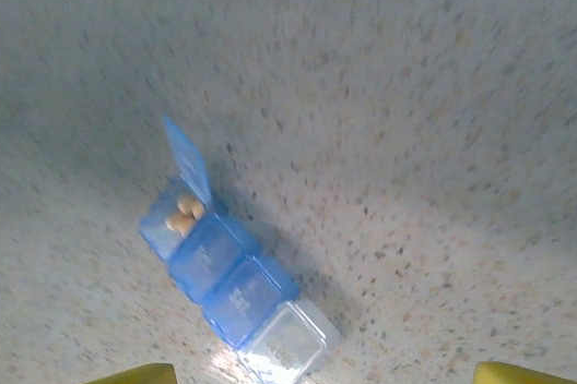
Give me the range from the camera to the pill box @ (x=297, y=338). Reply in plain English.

The distance from the camera to the pill box @ (x=297, y=338) is 18.5 centimeters.

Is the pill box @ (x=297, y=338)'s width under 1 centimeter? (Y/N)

N

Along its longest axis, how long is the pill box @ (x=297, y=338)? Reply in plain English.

The longest visible dimension of the pill box @ (x=297, y=338) is 4.1 centimeters.

